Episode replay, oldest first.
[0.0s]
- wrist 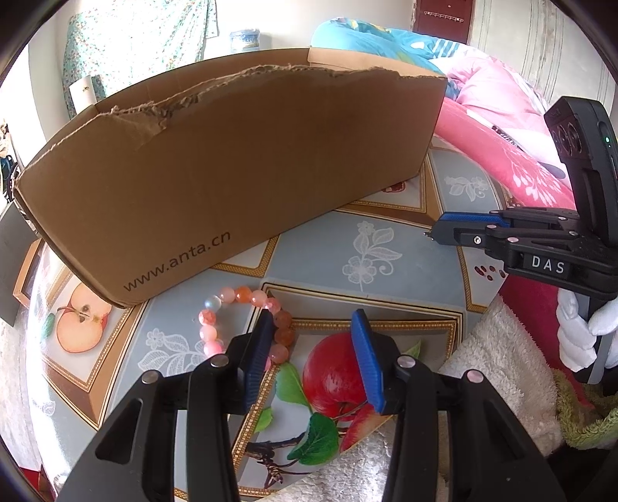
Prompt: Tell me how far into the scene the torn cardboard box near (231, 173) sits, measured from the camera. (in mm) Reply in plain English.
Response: Relative to the camera, the torn cardboard box near (231, 173) sits at a depth of 110 mm.

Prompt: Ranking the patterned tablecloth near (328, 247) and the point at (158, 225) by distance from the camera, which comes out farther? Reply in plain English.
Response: Comparing how far the patterned tablecloth near (328, 247) and the point at (158, 225) are from the camera, the farther is the patterned tablecloth near (328, 247).

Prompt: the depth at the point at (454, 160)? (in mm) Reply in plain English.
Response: Measured from the camera, the point at (454, 160) is 250 mm away.

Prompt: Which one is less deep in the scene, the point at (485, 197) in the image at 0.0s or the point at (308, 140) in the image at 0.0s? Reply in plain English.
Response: Between the point at (485, 197) in the image at 0.0s and the point at (308, 140) in the image at 0.0s, the one more in the foreground is the point at (308, 140) in the image at 0.0s.

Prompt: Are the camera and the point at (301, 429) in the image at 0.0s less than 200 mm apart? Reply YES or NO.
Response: YES

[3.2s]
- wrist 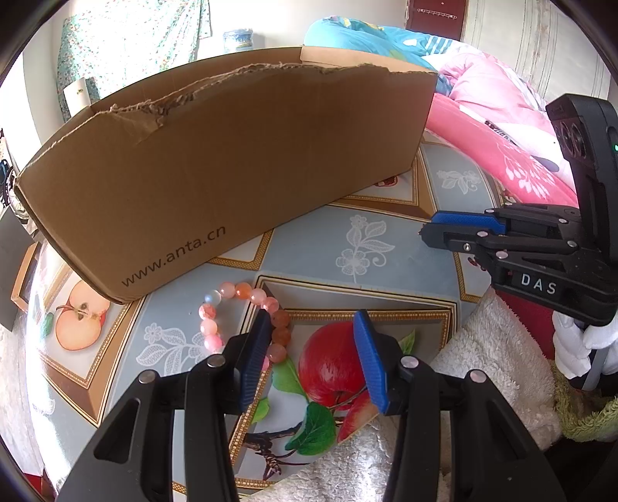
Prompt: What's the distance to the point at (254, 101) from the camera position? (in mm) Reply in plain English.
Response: The point at (254, 101) appears at a camera distance of 91 mm.

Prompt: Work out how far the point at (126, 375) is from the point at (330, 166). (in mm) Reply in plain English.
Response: The direct distance between the point at (126, 375) and the point at (330, 166) works out to 195 mm.

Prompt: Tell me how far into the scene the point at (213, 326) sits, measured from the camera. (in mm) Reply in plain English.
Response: The distance between the camera and the point at (213, 326) comes out to 122 mm.

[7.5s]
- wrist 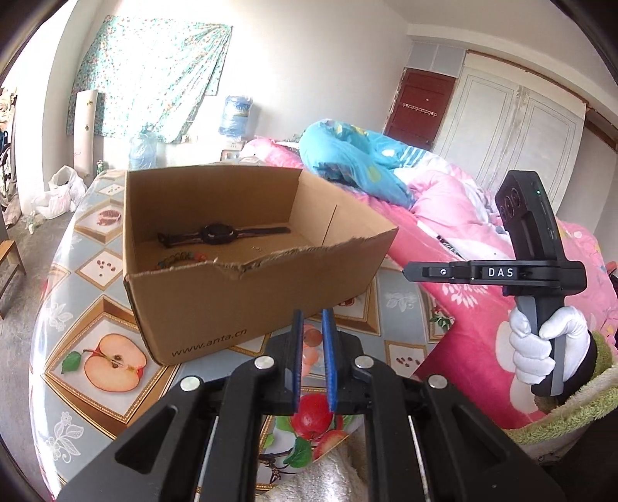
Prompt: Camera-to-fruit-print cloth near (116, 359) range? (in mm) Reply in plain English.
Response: The distance between the camera and the fruit-print cloth near (116, 359) comes out to 156 mm.

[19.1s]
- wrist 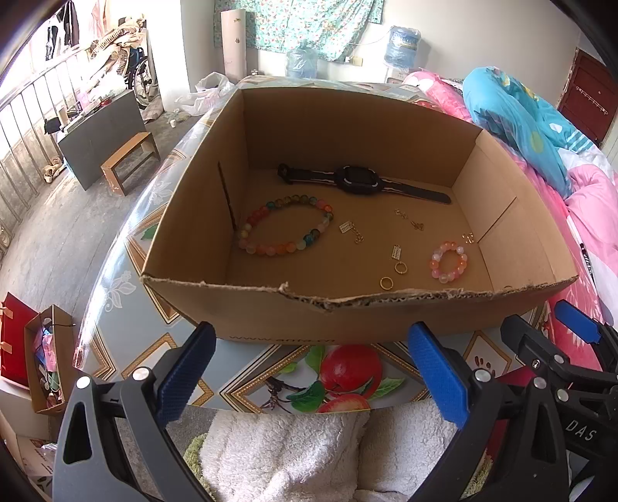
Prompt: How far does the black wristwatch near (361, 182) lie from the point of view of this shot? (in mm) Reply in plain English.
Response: In camera coordinates, the black wristwatch near (361, 182) has a depth of 267 mm.

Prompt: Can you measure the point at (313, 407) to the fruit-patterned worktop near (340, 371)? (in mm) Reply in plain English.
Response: distance from the point at (313, 407) to the fruit-patterned worktop near (340, 371) is roughly 37 mm

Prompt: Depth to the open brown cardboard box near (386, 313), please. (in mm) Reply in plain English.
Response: Looking through the camera, the open brown cardboard box near (386, 313) is about 105 mm away.

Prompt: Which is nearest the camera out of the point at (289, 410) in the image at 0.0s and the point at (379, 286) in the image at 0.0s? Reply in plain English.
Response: Measured from the camera, the closer of the point at (289, 410) in the image at 0.0s and the point at (379, 286) in the image at 0.0s is the point at (289, 410) in the image at 0.0s.

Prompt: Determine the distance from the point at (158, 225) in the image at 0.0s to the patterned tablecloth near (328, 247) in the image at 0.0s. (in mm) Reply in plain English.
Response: A string stretched from the point at (158, 225) in the image at 0.0s to the patterned tablecloth near (328, 247) in the image at 0.0s would measure 110 mm.

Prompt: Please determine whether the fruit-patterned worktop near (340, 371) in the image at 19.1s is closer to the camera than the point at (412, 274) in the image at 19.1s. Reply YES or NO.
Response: YES

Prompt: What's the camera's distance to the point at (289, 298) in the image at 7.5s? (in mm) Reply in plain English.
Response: The distance between the camera and the point at (289, 298) in the image at 7.5s comes out to 229 mm.

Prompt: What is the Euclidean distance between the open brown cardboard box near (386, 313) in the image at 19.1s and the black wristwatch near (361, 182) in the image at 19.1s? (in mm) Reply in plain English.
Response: Measured in 3D, the distance from the open brown cardboard box near (386, 313) in the image at 19.1s to the black wristwatch near (361, 182) in the image at 19.1s is 202 mm.

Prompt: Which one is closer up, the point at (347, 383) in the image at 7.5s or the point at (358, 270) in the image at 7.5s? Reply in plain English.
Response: Looking at the point at (347, 383) in the image at 7.5s and the point at (358, 270) in the image at 7.5s, the camera sits closer to the point at (347, 383) in the image at 7.5s.

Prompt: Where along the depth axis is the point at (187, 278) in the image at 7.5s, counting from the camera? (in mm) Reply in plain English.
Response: Looking through the camera, the point at (187, 278) in the image at 7.5s is about 137 mm away.

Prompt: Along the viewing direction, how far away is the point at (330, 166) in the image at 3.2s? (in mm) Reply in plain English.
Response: From the lens, the point at (330, 166) in the image at 3.2s is about 158 mm away.

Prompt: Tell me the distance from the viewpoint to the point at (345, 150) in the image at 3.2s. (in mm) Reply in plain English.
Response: From the lens, the point at (345, 150) in the image at 3.2s is about 154 mm away.

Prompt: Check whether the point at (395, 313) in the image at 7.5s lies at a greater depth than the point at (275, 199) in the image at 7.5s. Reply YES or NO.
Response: NO

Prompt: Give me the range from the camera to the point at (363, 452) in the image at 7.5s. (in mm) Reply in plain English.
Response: The point at (363, 452) in the image at 7.5s is at a depth of 165 mm.

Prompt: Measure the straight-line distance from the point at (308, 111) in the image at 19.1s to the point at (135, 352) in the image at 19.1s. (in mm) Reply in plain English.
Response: The direct distance between the point at (308, 111) in the image at 19.1s and the point at (135, 352) in the image at 19.1s works out to 297 mm.

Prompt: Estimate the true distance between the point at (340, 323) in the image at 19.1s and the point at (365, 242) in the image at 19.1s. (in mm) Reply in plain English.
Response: The distance of the point at (340, 323) in the image at 19.1s from the point at (365, 242) in the image at 19.1s is about 137 mm.

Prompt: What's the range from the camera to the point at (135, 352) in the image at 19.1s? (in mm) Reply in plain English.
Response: The distance between the lens and the point at (135, 352) in the image at 19.1s is 160 mm.

